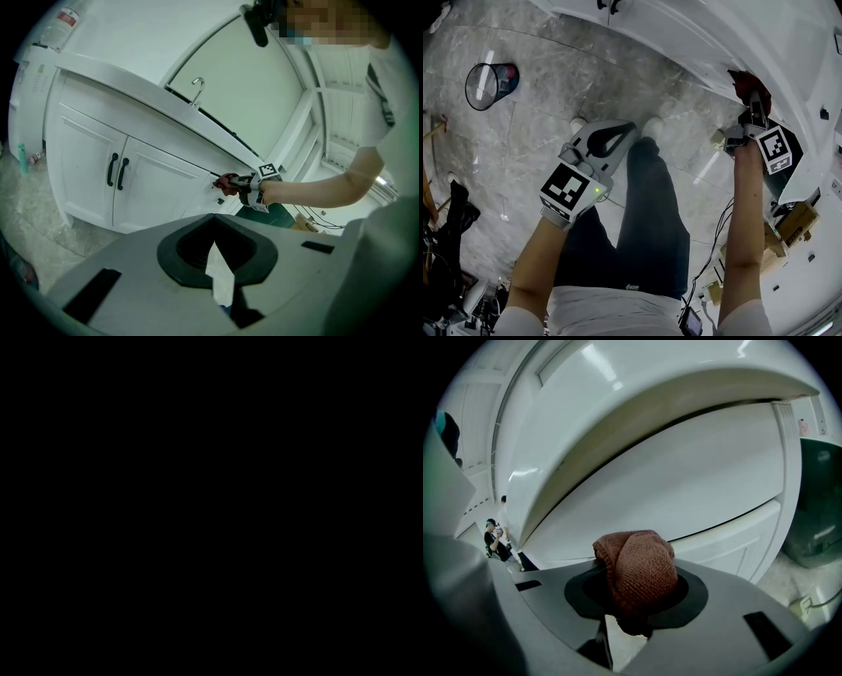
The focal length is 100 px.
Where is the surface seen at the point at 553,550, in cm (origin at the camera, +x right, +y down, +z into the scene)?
(-18.0, 9.6, 17.1)

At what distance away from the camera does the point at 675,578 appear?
64 millimetres

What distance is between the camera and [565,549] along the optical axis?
14.9 cm

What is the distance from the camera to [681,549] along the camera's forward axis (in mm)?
95

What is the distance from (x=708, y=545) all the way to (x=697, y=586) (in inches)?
2.10

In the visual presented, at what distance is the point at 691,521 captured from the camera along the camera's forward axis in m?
0.08

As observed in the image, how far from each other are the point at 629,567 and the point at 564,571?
2.18 inches

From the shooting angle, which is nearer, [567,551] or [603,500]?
[603,500]

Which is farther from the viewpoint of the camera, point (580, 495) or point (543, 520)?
point (543, 520)

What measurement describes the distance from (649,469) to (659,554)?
0.06 metres

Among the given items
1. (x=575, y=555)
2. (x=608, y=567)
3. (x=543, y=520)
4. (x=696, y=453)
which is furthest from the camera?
(x=575, y=555)

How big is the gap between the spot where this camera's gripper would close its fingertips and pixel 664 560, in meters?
0.05

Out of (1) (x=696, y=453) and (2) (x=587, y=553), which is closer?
(1) (x=696, y=453)

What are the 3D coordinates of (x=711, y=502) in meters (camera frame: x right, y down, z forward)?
(0.061, -0.003, 0.067)

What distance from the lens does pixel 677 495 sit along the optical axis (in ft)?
0.22

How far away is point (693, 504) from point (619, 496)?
0.06 meters

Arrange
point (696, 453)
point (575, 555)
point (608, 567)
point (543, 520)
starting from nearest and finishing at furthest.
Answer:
point (696, 453) < point (608, 567) < point (543, 520) < point (575, 555)

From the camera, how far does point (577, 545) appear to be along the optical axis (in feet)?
0.43

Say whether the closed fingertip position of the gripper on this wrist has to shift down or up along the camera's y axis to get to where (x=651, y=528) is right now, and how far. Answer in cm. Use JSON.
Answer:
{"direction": "up", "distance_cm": 3.4}

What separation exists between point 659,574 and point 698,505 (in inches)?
2.37

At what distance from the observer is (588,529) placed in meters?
0.11

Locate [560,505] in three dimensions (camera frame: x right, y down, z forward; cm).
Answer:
(-8.2, -0.1, 9.5)

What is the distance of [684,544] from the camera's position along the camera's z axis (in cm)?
9.4

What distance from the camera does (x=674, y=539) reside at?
0.09 meters

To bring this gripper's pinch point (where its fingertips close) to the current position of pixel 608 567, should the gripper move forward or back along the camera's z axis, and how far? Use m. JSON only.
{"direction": "back", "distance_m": 0.034}

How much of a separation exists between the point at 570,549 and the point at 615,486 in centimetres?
14.6

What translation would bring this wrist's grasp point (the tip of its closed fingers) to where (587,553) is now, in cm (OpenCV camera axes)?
(-6.6, 1.9, 2.9)
